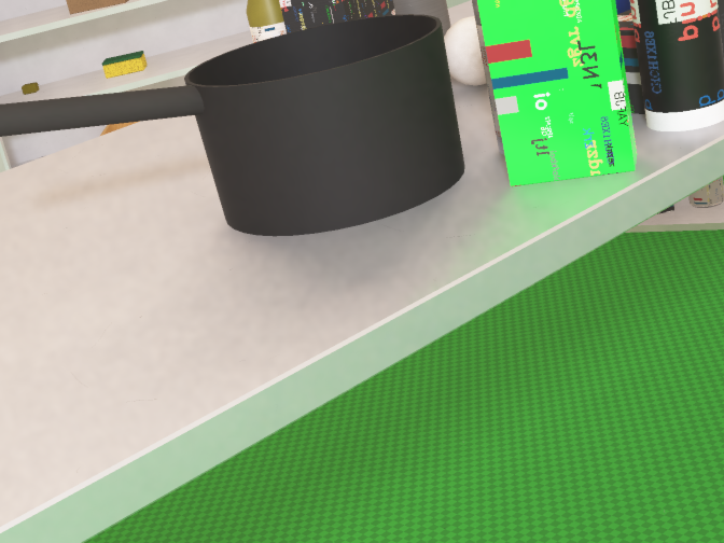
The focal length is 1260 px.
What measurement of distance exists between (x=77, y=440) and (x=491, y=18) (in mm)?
411

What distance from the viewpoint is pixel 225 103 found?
35.27 inches

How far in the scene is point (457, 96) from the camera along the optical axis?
1.21 meters

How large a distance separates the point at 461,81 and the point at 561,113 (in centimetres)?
35.2

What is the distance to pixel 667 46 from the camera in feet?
3.06

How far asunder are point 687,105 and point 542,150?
132 millimetres

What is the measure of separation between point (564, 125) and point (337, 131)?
6.31 inches

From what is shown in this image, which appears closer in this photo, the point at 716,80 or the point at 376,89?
the point at 376,89

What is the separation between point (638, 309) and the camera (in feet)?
7.44

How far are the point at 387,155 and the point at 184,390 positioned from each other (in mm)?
273

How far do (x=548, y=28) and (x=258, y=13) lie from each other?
490 millimetres

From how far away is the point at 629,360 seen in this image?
2.09 metres

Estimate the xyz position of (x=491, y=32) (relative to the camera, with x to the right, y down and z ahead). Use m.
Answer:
(0.090, -0.166, 0.874)

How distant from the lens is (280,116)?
88.0cm

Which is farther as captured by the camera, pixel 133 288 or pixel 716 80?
pixel 716 80

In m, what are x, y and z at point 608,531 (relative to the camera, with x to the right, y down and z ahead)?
(0.323, 0.342, 1.646)

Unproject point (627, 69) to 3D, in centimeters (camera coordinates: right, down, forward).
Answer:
(21.5, -16.3, 101.3)

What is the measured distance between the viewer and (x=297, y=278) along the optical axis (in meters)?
0.83

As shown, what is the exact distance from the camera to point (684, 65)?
0.93m

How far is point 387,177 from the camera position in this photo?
90.2cm
